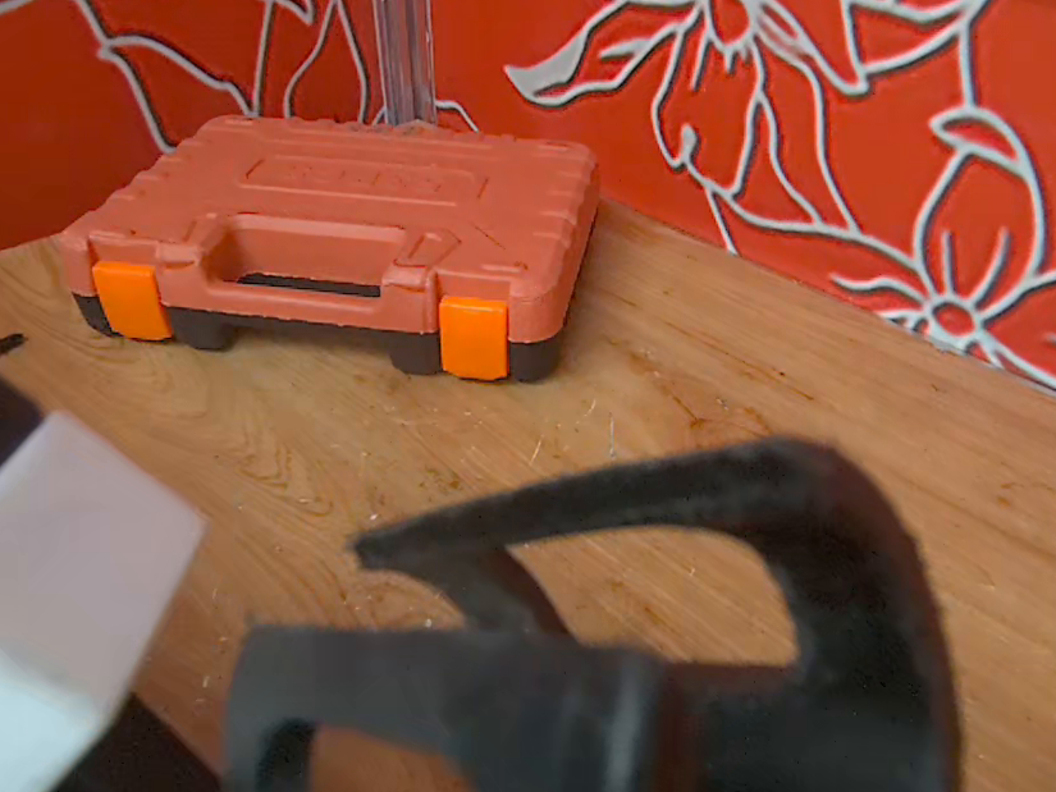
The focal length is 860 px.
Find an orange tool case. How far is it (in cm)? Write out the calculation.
Position in the image: (417, 233)
Endpoints: (90, 211), (579, 268)
Apparent size = √((579 - 90)² + (268 - 211)²) = 492 px
Real size ≈ 27.4 cm
Distance = focal length × real size / apparent size = 860 × 27.4 / 492 = 47.9 cm
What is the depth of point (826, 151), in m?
0.541
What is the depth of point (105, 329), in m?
0.479
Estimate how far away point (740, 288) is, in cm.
54.8
